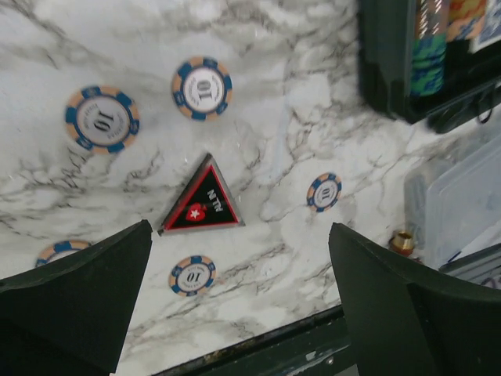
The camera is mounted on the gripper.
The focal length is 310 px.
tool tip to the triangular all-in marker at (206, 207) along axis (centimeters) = 5.8
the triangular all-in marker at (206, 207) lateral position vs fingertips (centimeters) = 2.9 left
